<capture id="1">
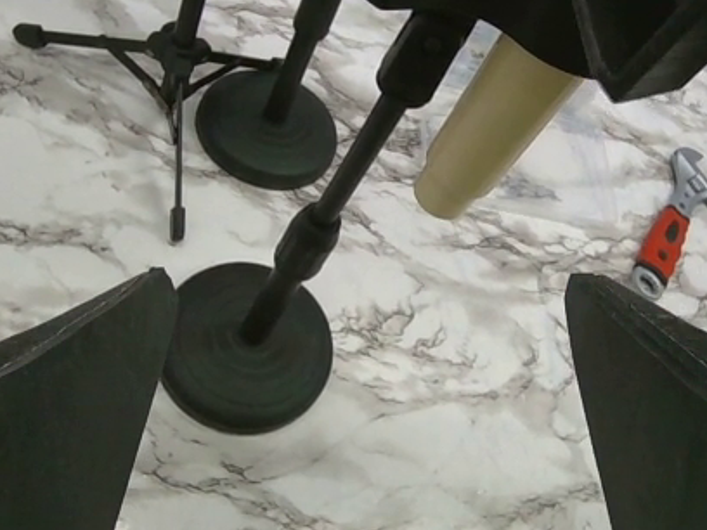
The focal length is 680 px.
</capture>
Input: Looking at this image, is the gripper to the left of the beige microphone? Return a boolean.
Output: true
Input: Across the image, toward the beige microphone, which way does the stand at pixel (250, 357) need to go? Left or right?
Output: right
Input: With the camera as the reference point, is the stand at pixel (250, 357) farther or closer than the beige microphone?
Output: farther
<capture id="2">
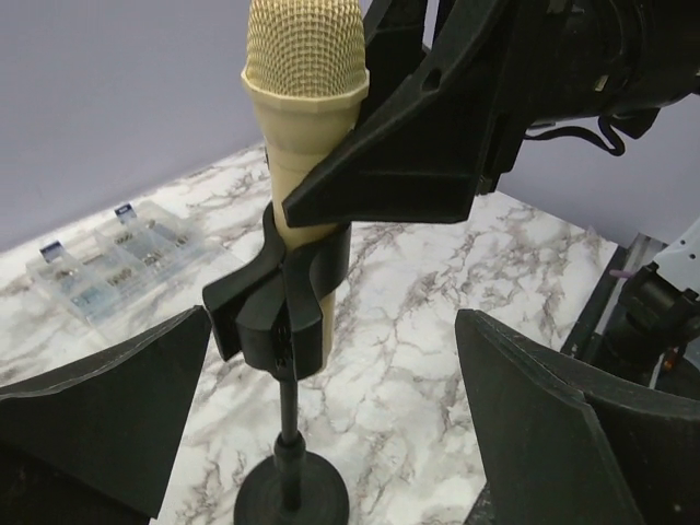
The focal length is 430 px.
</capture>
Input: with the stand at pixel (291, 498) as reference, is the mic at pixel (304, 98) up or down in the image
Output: up
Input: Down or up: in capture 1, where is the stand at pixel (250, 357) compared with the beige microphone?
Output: down
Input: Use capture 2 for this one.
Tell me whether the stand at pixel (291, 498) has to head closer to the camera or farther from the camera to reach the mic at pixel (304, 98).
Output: closer
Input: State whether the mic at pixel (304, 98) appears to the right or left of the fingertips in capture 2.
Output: left
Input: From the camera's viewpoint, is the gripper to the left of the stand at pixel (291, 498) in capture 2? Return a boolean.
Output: false
